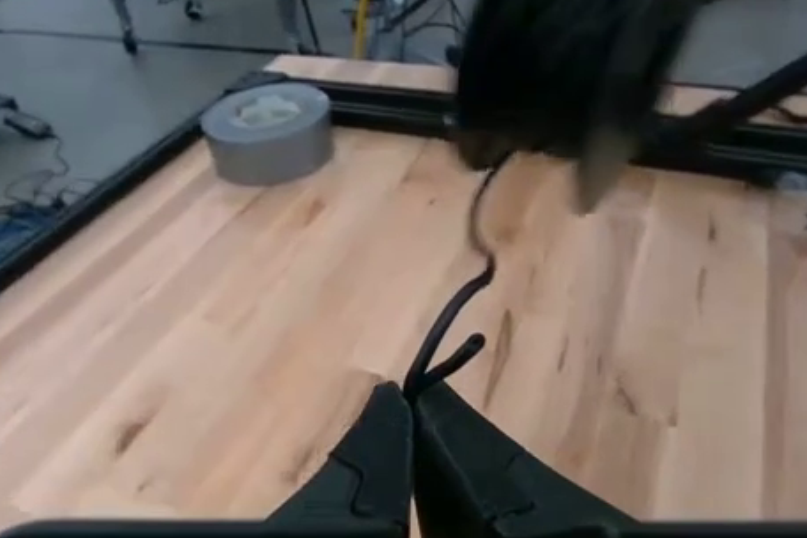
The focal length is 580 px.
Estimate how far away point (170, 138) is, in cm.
64.9
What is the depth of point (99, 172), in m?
2.151
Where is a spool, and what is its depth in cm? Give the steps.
Location: (268, 128)
Edge pixels: (209, 147), (330, 122)
Size in the image = √((330 - 209)² + (147 - 122)²) = 124 px
True size ≈ 12.6 cm
Distance = focal length · true size / size in the image = 580 · 12.6 / 124 = 58.9 cm
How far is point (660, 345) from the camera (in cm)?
38.5
